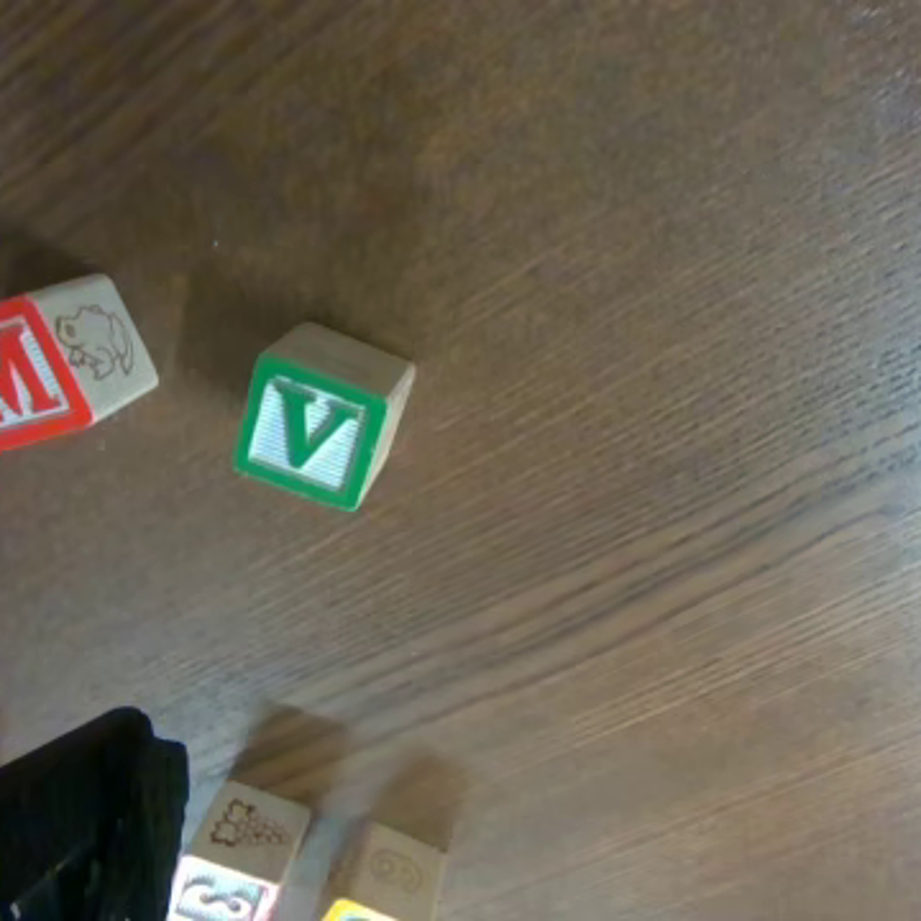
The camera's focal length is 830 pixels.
(1) If the robot must leave behind whichever item appears nearer the bottom of the photo, which of the block at column 39, row 359 or the cube at column 385, row 881 does it take?
1. the block
2. the cube
Solution: 1.
(2) A curtain drawn sideways across the camera's view hides the cube at column 385, row 881 sooner than the block at column 39, row 359. Was it drawn from the left or right?
1. right
2. left
Solution: 1.
(3) After rotating the frame by 180°, which direction from the block at column 39, row 359, right or left, would you look to find the cube at column 385, row 881?
1. left
2. right
Solution: 1.
